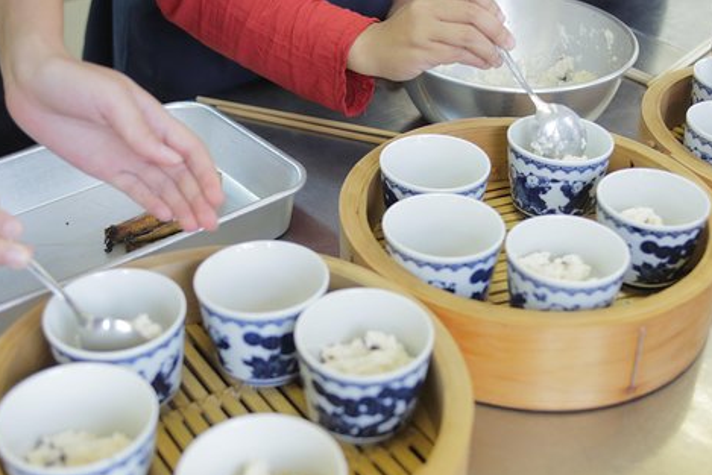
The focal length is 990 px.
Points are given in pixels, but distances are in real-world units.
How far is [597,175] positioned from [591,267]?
0.18m

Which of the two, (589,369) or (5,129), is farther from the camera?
(5,129)

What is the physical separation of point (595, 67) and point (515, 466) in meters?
0.78

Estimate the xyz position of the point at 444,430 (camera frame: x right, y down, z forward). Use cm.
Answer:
(7, 15, 75)

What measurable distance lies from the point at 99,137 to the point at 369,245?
11.2 inches

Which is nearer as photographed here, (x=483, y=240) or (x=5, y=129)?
(x=483, y=240)

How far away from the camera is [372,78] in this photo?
1311mm

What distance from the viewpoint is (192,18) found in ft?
4.42

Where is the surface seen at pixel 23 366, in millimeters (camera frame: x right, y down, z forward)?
(-276, 107, 838)

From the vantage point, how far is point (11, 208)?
1229mm

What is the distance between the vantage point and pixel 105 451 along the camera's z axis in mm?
738

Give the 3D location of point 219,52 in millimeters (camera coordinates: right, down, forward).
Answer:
(-197, -268, 1445)

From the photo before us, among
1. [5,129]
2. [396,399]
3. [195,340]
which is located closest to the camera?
[396,399]

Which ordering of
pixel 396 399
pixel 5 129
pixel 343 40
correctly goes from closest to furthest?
pixel 396 399 < pixel 343 40 < pixel 5 129

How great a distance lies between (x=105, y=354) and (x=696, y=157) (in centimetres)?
71

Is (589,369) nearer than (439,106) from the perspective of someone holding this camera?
Yes

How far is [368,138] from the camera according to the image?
4.39ft

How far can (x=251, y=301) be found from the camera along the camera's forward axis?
924mm

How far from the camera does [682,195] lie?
40.7 inches

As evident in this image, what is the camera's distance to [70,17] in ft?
9.73

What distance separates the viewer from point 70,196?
1.26 meters

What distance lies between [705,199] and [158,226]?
603mm

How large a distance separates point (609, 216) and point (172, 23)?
33.4 inches
